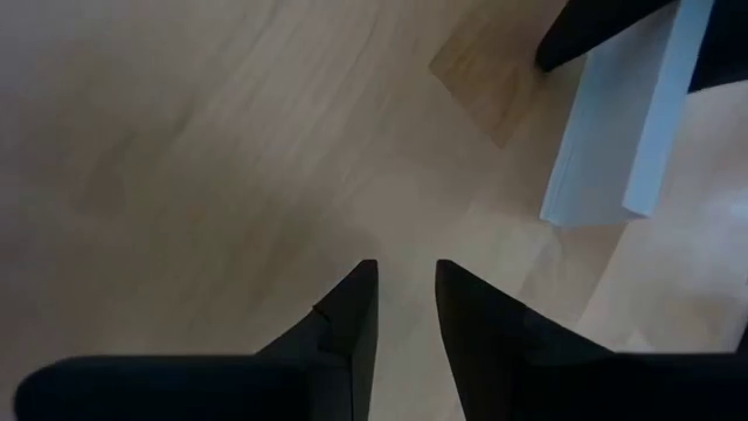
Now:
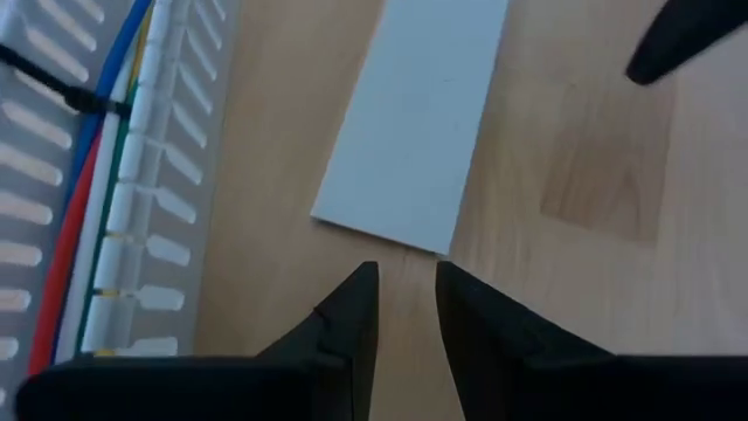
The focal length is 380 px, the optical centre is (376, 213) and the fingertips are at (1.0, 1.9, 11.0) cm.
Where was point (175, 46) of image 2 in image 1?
out of view
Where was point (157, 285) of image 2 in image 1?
out of view
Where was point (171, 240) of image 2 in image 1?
out of view
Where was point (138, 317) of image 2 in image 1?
out of view
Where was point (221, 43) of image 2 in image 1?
out of view
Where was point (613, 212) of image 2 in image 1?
[486, 104]
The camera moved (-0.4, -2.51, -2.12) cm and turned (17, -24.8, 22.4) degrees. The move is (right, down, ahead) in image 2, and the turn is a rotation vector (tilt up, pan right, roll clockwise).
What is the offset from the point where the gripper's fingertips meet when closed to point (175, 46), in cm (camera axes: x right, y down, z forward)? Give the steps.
Match in image 1: out of view, so can't triangulate
Depth by eye ≈ 11.7 cm
Right of the camera = (x - centre x) * depth / focal length = (175 - 376) * 11.7 / 380 = -6.2 cm
Down from the camera = (y - centre y) * depth / focal length = (46 - 213) * 11.7 / 380 = -5.1 cm
From the fingertips = (right, down, depth) - fingertips = (-6.2, -5.1, 11.7) - (1.0, 1.9, 11.0) = (-7.2, -7.0, 0.7) cm
If I closed now, would that point be between the fingertips? no
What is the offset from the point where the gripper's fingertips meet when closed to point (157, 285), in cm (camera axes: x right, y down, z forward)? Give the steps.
Match in image 1: out of view, so can't triangulate
Depth by eye ≈ 10.8 cm
Right of the camera = (x - centre x) * depth / focal length = (157 - 376) * 10.8 / 380 = -6.2 cm
Down from the camera = (y - centre y) * depth / focal length = (285 - 213) * 10.8 / 380 = 2.0 cm
From the fingertips = (right, down, depth) - fingertips = (-6.2, 2.0, 10.8) - (1.0, 1.9, 11.0) = (-7.2, 0.1, -0.2) cm
If I closed now, would that point be between the fingertips? no
